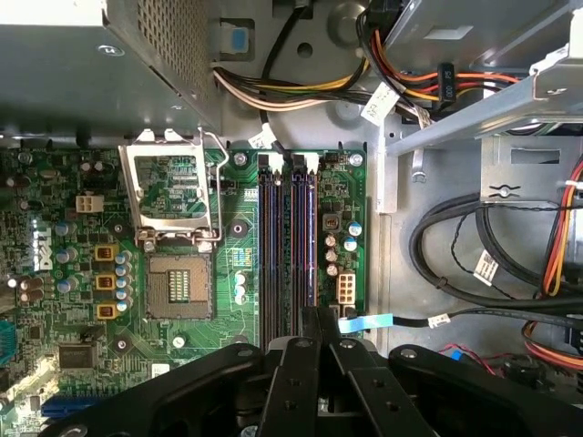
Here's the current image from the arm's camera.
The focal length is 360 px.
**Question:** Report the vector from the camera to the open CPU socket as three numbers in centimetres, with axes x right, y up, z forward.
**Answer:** (-7.2, -3.2, 22.6)

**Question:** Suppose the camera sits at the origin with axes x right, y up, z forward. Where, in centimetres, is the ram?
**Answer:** (1.0, -0.9, 21.6)

